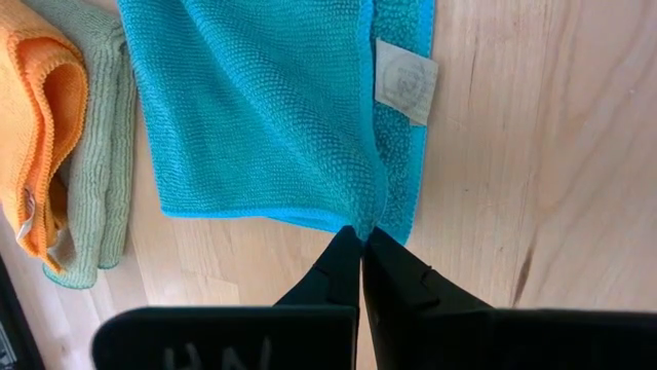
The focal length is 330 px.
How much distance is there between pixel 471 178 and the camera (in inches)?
4.77

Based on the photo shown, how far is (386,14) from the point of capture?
11.6 centimetres

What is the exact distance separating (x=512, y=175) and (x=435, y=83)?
0.136 ft

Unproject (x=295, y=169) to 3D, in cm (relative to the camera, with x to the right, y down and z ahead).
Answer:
(-1.5, -0.8, 14.0)

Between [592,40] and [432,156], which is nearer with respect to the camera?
[592,40]

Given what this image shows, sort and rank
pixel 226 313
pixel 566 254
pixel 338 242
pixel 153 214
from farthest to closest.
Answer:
1. pixel 153 214
2. pixel 566 254
3. pixel 338 242
4. pixel 226 313

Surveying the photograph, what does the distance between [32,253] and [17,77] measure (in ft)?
0.35

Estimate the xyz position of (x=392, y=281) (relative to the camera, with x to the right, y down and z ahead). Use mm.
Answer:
(13, 19, 69)

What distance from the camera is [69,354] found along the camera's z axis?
35.6 centimetres

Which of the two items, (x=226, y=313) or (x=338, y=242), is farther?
(x=338, y=242)

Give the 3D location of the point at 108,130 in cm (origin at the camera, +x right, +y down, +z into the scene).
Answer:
(-12.2, -3.2, 18.0)

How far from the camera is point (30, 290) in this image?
351 mm

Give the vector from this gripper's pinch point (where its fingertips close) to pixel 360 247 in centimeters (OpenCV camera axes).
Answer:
(-0.2, -0.3, -2.0)

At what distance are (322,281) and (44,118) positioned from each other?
177mm

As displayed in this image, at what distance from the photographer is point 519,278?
0.407 feet

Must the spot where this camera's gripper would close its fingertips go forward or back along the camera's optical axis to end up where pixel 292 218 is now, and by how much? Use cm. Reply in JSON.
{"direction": "forward", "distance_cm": 4.4}

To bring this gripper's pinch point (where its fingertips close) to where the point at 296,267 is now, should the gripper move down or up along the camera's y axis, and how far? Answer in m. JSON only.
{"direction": "down", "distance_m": 0.022}

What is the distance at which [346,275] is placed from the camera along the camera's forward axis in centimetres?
7.1

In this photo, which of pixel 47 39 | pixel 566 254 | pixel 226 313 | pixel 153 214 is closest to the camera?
pixel 226 313

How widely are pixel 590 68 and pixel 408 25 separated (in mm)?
57

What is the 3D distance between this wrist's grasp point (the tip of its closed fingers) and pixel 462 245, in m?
0.05

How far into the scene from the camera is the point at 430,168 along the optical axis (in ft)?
0.41

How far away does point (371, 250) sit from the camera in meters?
0.09

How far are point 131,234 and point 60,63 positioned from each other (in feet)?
0.41

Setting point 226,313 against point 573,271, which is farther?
point 573,271

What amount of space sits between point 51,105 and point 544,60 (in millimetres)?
218

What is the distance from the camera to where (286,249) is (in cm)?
17.2
